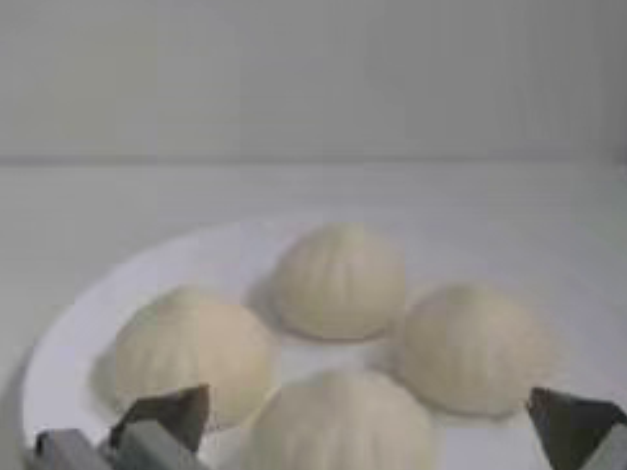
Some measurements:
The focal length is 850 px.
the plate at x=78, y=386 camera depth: 40.8 cm
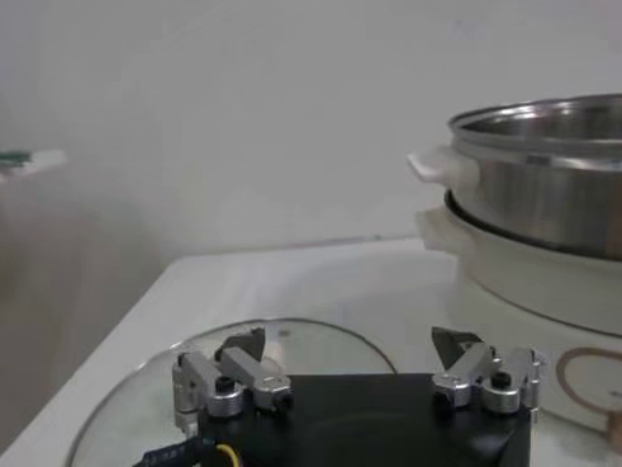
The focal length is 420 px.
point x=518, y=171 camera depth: 27.0 cm
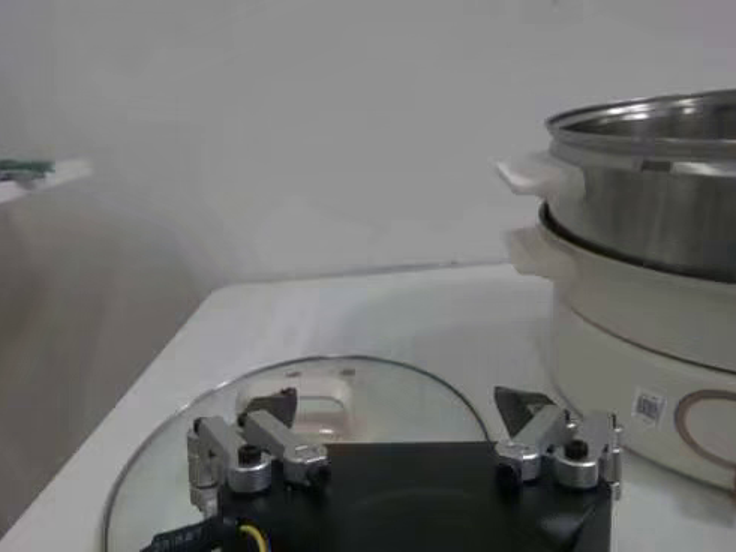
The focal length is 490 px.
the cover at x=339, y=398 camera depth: 35.2 cm
